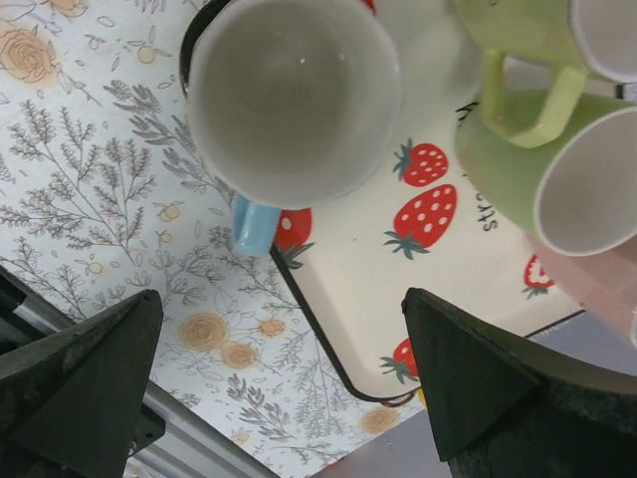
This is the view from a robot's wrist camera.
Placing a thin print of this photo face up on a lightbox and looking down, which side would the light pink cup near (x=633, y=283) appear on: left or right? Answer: right
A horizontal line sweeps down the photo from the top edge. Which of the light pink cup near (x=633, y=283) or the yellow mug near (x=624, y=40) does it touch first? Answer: the yellow mug
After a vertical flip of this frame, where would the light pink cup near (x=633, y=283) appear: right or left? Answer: right
